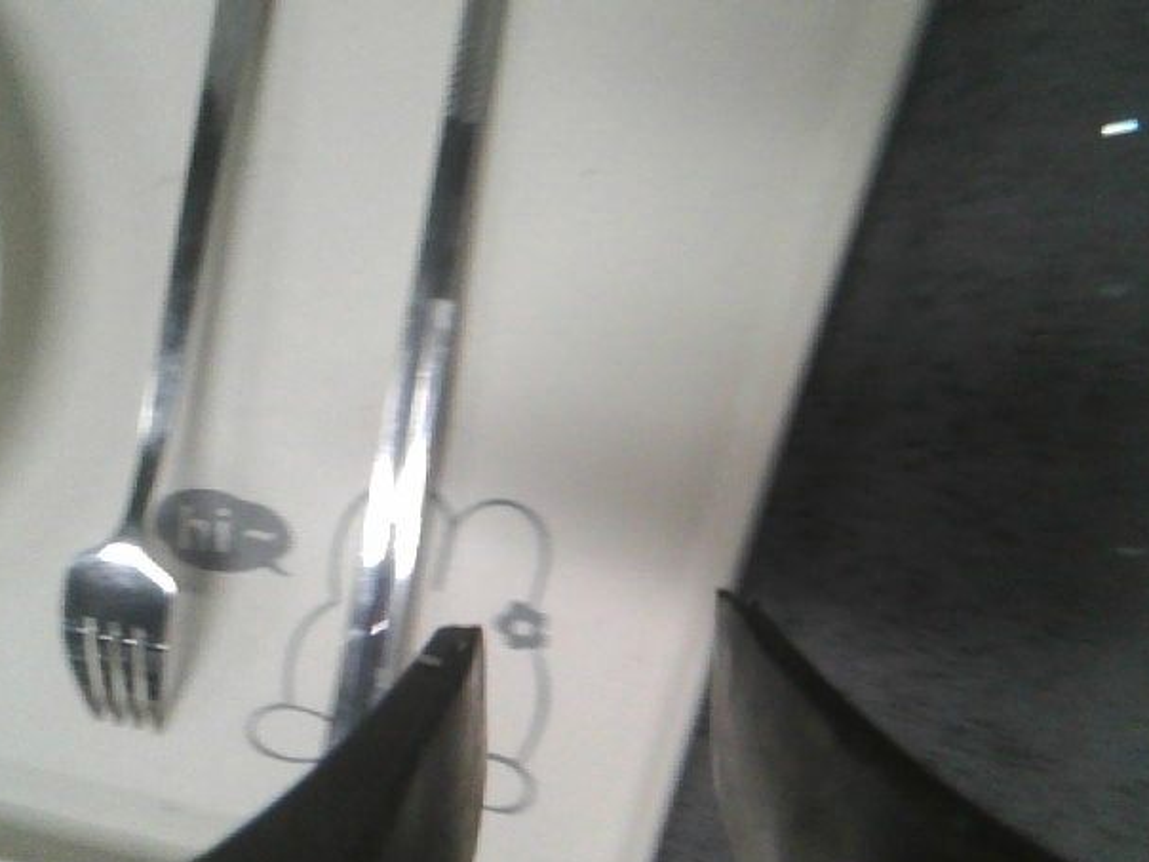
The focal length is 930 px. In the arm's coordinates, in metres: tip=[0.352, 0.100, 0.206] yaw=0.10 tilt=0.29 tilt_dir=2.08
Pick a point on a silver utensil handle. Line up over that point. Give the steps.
Silver utensil handle: at (394, 518)
Spot straight below the gripper: (653, 540)
Error right in the image ≈ -0.058 m
Error up in the image ≈ 0.006 m
Image right, in the arm's axes = (cos(yaw), sin(yaw)) = (cos(0.10), sin(0.10)) = (0.995, 0.100)
Image up, in the arm's axes = (-sin(yaw), cos(yaw)) = (-0.100, 0.995)
Move = error right × image right + error up × image up = -0.058 × (0.995, 0.100) + 0.006 × (-0.100, 0.995) = (-0.058, 0.000) m
New position = tip + move = (0.352, 0.100) + (-0.058, 0.000) = (0.294, 0.100) m
Distance to move = √((-0.058)² + 0.000²) = 0.058 m
Lined up before moving (within 0.02 m)? 0.058 ≥ 0.02, so no
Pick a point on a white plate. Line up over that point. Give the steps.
White plate: at (681, 143)
Spot straight below the gripper: (653, 540)
Error right in the image ≈ 0.008 m
Error up in the image ≈ 0.084 m
Image right, in the arm's axes = (cos(yaw), sin(yaw)) = (cos(0.10), sin(0.10)) = (0.995, 0.100)
Image up, in the arm's axes = (-sin(yaw), cos(yaw)) = (-0.100, 0.995)
Move = error right × image right + error up × image up = 0.008 × (0.995, 0.100) + 0.084 × (-0.100, 0.995) = (0.000, 0.084) m
New position = tip + move = (0.352, 0.100) + (0.000, 0.084) = (0.352, 0.184) m
Distance to move = √(0.000² + 0.084²) = 0.084 m
Lined up before moving (within 0.02 m)? 0.084 ≥ 0.02, so no
